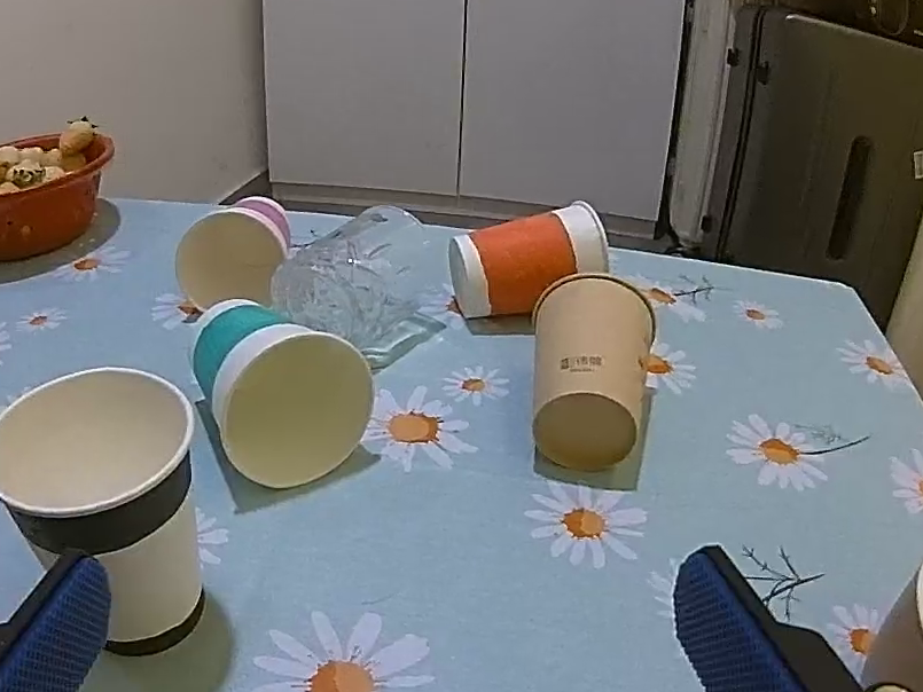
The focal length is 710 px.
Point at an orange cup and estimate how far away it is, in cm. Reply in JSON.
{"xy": [529, 259], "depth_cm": 43.3}
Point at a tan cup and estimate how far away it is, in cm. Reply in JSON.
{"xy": [592, 366], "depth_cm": 32.1}
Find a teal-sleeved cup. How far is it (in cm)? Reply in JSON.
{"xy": [282, 388], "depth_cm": 30.7}
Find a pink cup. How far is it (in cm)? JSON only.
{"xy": [231, 251], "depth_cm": 44.0}
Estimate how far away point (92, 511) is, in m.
0.189
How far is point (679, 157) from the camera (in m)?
1.520
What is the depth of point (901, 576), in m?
0.262
